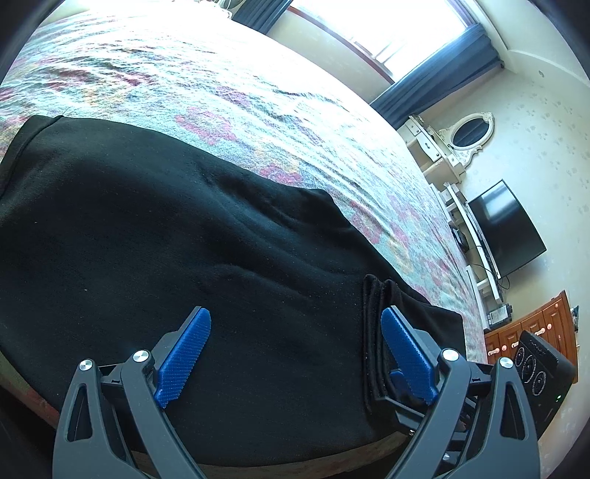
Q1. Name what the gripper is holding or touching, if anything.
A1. Black fabric at the right finger

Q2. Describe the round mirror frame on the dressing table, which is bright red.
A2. The mirror's frame is not red; it is an ornate white or cream colour.

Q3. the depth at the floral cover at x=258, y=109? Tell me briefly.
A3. Around 30.2 centimeters.

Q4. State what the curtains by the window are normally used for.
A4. They are used to block light and give privacy.

